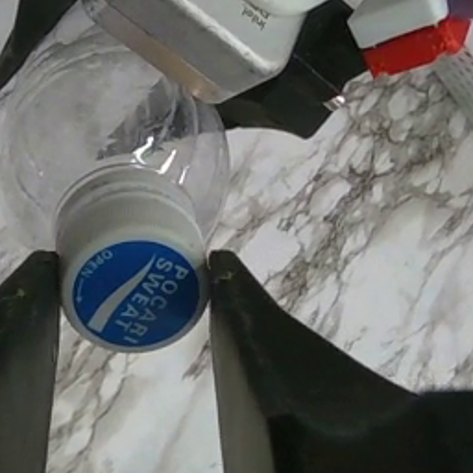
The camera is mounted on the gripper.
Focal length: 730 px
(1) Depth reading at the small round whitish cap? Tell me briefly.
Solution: About 132 millimeters.
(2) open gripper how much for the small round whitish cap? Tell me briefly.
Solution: Somewhere near 27 millimeters.
